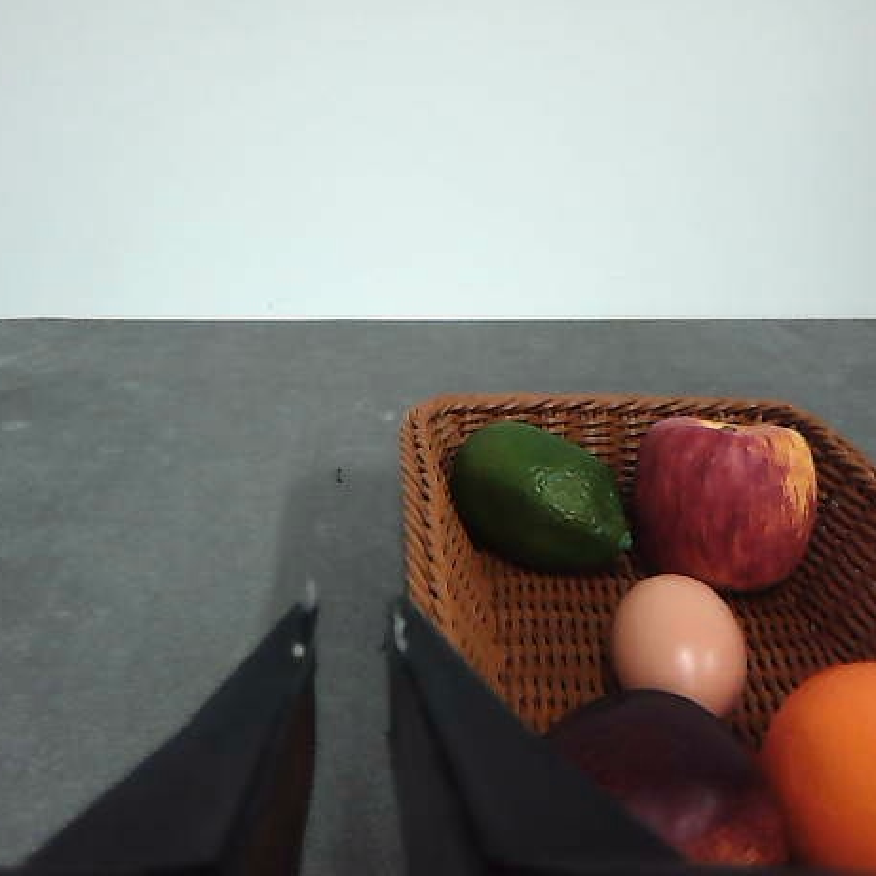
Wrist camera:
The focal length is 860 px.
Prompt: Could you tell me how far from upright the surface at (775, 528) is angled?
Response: 14°

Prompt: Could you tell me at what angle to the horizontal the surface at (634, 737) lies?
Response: 3°

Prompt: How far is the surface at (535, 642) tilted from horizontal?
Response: 1°

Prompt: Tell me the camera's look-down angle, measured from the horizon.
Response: 26°

